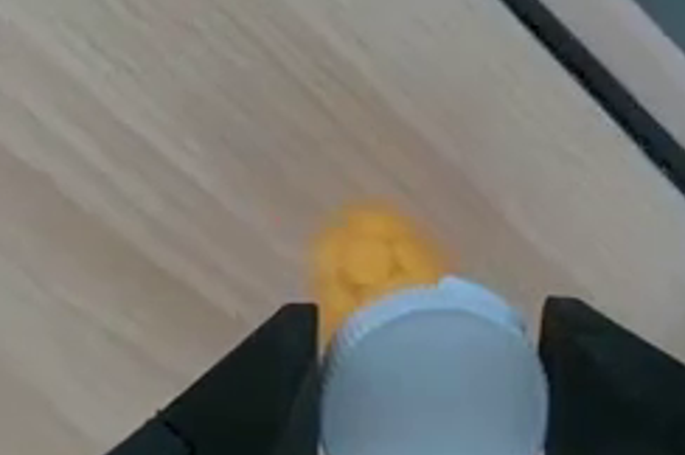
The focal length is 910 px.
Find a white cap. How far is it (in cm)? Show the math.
Pixel: (433, 397)
Opposite edges: (323, 440), (539, 368)
Span in the image = √((539 - 323)² + (440 - 368)²) = 228 px
Physical span ≈ 2.5 cm
Depth = focal length × physical span / span in the image = 910 × 2.5 / 228 = 10.0 cm
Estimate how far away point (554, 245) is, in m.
0.175
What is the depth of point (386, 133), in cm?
17.2
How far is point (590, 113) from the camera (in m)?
0.171
